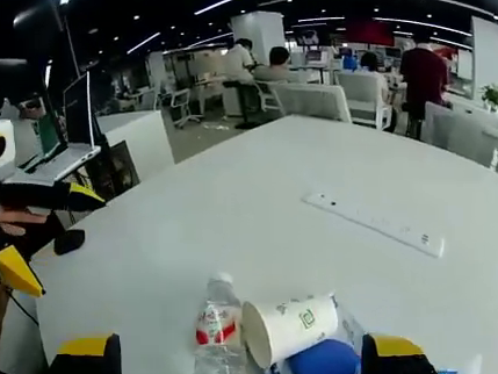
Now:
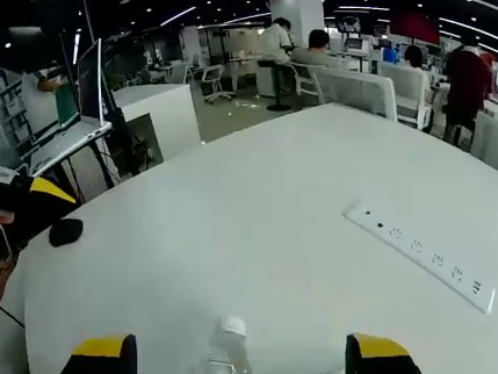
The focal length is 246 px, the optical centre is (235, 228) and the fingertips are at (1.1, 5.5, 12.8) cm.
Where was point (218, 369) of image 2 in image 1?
[215, 305]
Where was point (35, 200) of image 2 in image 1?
[71, 201]
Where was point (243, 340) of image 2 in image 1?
[230, 288]
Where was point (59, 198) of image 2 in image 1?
[93, 198]
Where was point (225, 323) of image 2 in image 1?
[215, 276]
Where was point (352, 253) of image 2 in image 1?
[311, 225]
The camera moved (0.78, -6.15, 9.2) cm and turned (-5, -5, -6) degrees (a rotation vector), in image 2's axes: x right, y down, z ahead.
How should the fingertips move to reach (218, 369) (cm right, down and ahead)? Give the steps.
Match in image 1: (215, 305)
Lens distortion: too large to triangulate
Depth ≈ 19.1 cm
Right of the camera ≈ -1.5 cm
Down from the camera ≈ 12.5 cm
From the fingertips = (right, down, depth) - fingertips = (-1.5, 12.5, 19.1) - (1.1, 5.5, 12.8) = (-2.6, 7.0, 6.3) cm
Is that point where the fingertips would close? no
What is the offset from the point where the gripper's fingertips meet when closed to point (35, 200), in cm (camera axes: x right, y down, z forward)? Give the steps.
Match in image 1: (71, 201)
Lens distortion: too large to triangulate
Depth ≈ 16.4 cm
Right of the camera ≈ -17.9 cm
Down from the camera ≈ -2.6 cm
From the fingertips = (right, down, depth) - fingertips = (-17.9, -2.6, 16.4) - (1.1, 5.5, 12.8) = (-19.0, -8.1, 3.6) cm
Is that point where the fingertips would close? no
